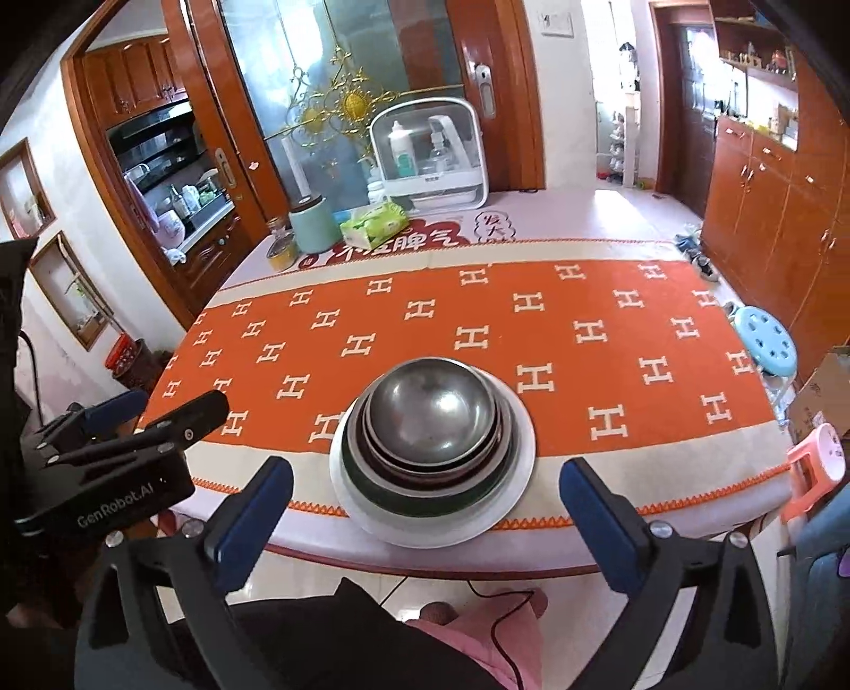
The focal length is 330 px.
The true width of the steel bowl located at <429, 411> is 11cm.
As the crow flies, the steel bowl located at <429, 411> to the white plate located at <447, 530> is 12cm.
The estimated depth of the white plate located at <447, 530> from the camera is 28cm.
